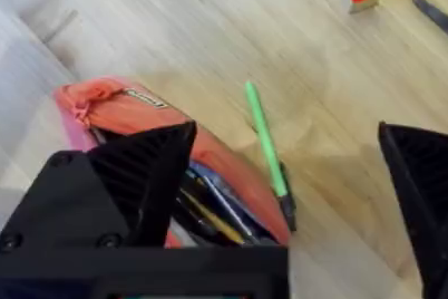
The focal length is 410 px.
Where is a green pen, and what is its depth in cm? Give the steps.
Pixel: (276, 173)
Edges: (247, 81), (295, 230)
Size in the image = sqrt((295 - 247)**2 + (230 - 81)**2) = 157 px
Physical size ~ 14.8 cm
Distance from the camera = focal length * physical size / size in the image = 410 * 14.8 / 157 = 38.6 cm
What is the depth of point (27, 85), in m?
0.40
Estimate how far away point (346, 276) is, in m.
0.38
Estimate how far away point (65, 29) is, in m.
0.41
